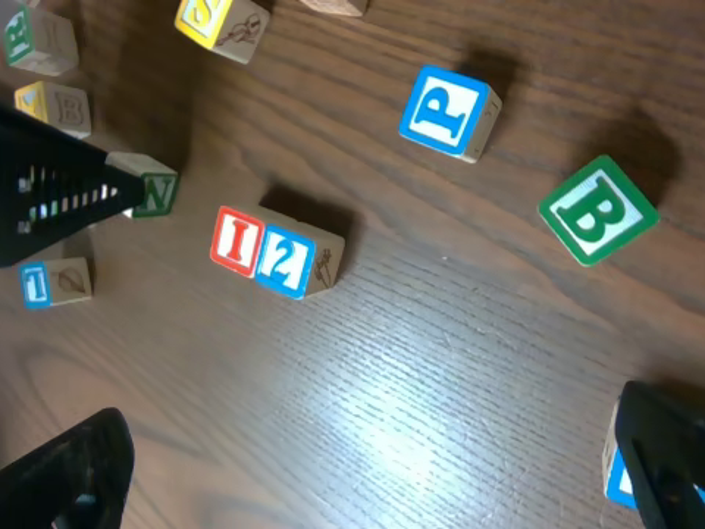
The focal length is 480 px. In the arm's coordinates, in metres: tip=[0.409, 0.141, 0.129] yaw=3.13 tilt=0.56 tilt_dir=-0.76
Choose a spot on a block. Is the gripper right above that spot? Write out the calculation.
Block: pixel (597, 212)
Going straight down, the gripper lands at: (486, 322)
Error right in the picture ≈ 0.044 m
Error up in the picture ≈ 0.049 m
Picture right, in the arm's axes = (cos(yaw), sin(yaw)) = (cos(3.13), sin(3.13)) = (-1.000, 0.012)
Picture up, in the arm's axes = (-sin(yaw), cos(yaw)) = (-0.012, -1.000)
Move = error right × picture right + error up × picture up = 0.044 × (-1.000, 0.012) + 0.049 × (-0.012, -1.000) = (-0.045, -0.048) m
Target = tip + move = (0.409, 0.141) + (-0.045, -0.048) = (0.364, 0.093) m
Distance to move = √((-0.045)² + (-0.048)²) = 0.066 m
Lined up (within 0.02 m)? 0.066 ≥ 0.02, so no
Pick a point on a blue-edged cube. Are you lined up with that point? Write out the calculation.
Blue-edged cube: pixel (454, 108)
Going straight down, the gripper lands at: (486, 322)
Error right in the picture ≈ -0.007 m
Error up in the picture ≈ 0.090 m
Picture right, in the arm's axes = (cos(yaw), sin(yaw)) = (cos(3.13), sin(3.13)) = (-1.000, 0.012)
Picture up, in the arm's axes = (-sin(yaw), cos(yaw)) = (-0.012, -1.000)
Move = error right × picture right + error up × picture up = -0.007 × (-1.000, 0.012) + 0.090 × (-0.012, -1.000) = (0.006, -0.090) m
Target = tip + move = (0.409, 0.141) + (0.006, -0.090) = (0.415, 0.051) m
Distance to move = √(0.006² + (-0.090)²) = 0.090 m
Lined up (within 0.02 m)? 0.090 ≥ 0.02, so no
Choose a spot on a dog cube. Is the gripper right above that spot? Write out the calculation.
Dog cube: pixel (38, 38)
Going straight down, the gripper lands at: (486, 322)
Error right in the picture ≈ -0.274 m
Error up in the picture ≈ 0.162 m
Picture right, in the arm's axes = (cos(yaw), sin(yaw)) = (cos(3.13), sin(3.13)) = (-1.000, 0.012)
Picture up, in the arm's axes = (-sin(yaw), cos(yaw)) = (-0.012, -1.000)
Move = error right × picture right + error up × picture up = -0.274 × (-1.000, 0.012) + 0.162 × (-0.012, -1.000) = (0.272, -0.165) m
Target = tip + move = (0.409, 0.141) + (0.272, -0.165) = (0.681, -0.024) m
Distance to move = √(0.272² + (-0.165)²) = 0.318 m
Lined up (within 0.02 m)? 0.318 ≥ 0.02, so no
